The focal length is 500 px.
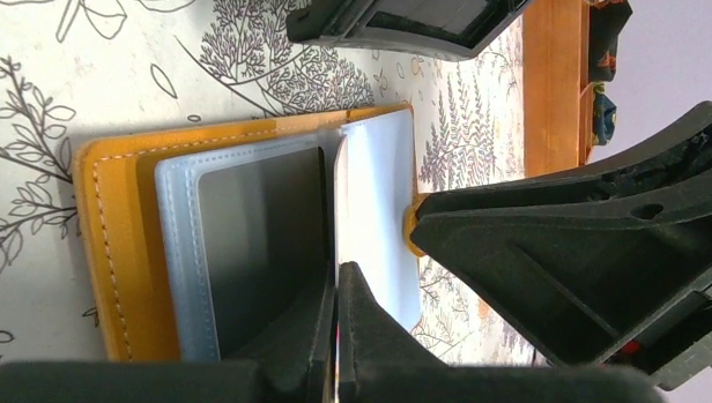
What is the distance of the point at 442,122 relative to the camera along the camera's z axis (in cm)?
27.0

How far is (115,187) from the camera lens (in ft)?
0.30

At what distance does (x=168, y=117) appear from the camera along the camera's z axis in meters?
0.11

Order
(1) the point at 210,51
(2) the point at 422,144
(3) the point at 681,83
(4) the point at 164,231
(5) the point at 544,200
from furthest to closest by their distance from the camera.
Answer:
(3) the point at 681,83 → (2) the point at 422,144 → (5) the point at 544,200 → (1) the point at 210,51 → (4) the point at 164,231

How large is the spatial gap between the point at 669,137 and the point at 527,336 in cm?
9.6

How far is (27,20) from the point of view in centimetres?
8.2

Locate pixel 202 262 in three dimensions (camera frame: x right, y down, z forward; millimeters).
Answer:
(-33, 13, 105)

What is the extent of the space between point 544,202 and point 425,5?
0.10 metres

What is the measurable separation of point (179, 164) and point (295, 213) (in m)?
0.04

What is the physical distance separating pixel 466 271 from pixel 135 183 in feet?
0.44

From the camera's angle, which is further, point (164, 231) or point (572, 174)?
point (572, 174)

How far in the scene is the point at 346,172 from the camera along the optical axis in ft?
0.54

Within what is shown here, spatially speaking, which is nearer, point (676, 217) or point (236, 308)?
point (236, 308)

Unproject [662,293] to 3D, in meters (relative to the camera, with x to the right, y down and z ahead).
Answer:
(0.102, 0.031, 0.166)

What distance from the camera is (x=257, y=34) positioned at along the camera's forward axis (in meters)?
0.13

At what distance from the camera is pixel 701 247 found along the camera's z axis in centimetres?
15.9

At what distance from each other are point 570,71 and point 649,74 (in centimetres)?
34.4

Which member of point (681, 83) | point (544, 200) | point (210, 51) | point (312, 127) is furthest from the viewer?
point (681, 83)

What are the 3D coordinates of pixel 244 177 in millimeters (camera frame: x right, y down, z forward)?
(-26, -6, 117)

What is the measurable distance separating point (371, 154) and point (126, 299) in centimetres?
10.6

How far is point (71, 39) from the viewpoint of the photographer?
8.9 centimetres

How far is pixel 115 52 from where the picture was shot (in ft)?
0.32
